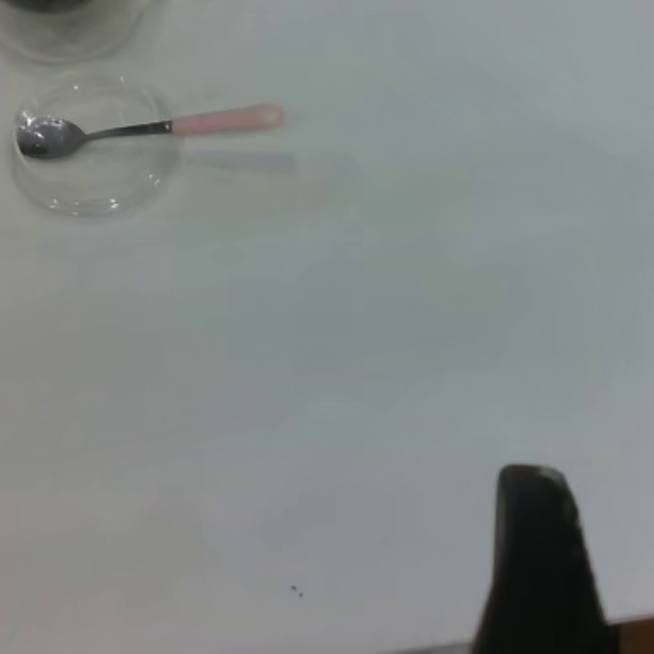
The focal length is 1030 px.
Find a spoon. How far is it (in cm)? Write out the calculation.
Position in the image: (48, 136)
Opposite edges: (18, 140), (279, 124)
Size in pixels = √((279 − 18)² + (140 − 124)²) = 261 px
Real size ≈ 13.6 cm
Depth = focal length × real size ÷ size in pixels = 1030 × 13.6 ÷ 261 = 53.7 cm
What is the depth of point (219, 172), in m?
0.535
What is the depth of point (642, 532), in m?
0.455
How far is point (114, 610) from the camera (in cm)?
43.9
